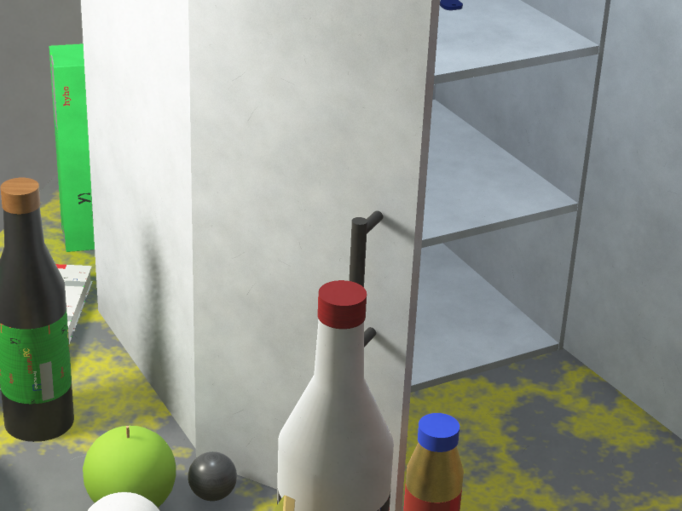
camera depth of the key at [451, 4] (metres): 1.30
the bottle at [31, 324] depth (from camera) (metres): 1.18
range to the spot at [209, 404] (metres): 1.18
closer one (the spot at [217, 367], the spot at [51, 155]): spot at [217, 367]
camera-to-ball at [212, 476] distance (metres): 1.16
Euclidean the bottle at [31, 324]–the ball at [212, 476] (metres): 0.19
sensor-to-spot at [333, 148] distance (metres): 1.01
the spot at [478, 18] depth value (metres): 1.28
